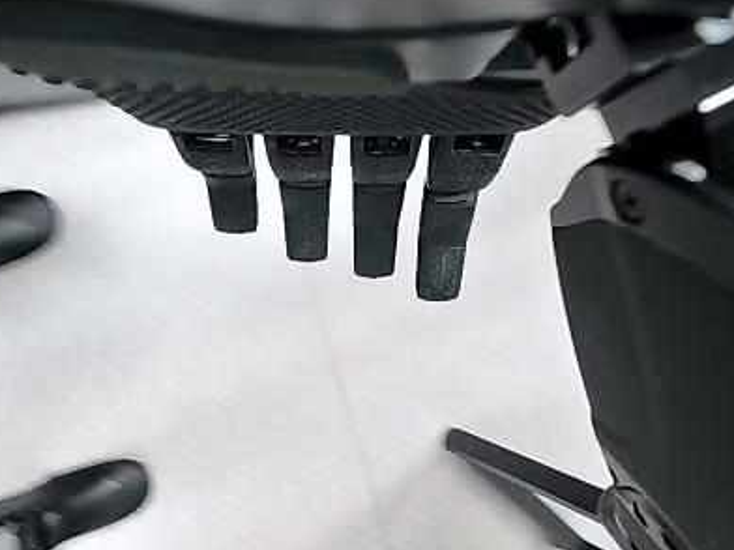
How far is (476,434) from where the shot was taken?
747 mm

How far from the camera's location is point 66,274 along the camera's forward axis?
0.529m

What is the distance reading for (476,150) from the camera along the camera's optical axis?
12.4cm

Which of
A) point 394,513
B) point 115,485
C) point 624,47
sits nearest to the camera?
point 624,47

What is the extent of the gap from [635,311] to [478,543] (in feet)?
2.543

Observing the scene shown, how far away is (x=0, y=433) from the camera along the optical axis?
49.6 centimetres

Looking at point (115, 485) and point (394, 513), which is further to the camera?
point (394, 513)

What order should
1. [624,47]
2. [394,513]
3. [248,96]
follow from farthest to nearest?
[394,513], [248,96], [624,47]

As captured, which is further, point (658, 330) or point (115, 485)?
point (115, 485)

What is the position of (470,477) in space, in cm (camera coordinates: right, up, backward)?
(13.6, -26.5, -74.1)

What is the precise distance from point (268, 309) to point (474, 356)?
28.9 cm

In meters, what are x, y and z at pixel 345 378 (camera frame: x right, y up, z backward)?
(-0.024, -0.120, -0.655)

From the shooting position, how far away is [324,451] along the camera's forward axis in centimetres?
64.0

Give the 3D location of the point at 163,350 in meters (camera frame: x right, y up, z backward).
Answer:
(-0.206, -0.076, -0.564)

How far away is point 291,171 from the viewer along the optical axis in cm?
14.3

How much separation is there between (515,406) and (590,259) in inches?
29.85

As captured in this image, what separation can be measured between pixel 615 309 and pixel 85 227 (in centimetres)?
56.1

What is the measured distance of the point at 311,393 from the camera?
0.635 m

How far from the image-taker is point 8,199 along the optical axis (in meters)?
0.493

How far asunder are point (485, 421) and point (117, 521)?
0.463 metres

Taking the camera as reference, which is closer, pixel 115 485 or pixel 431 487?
pixel 115 485

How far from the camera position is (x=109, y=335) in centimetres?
54.3

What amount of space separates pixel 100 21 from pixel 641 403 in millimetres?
71
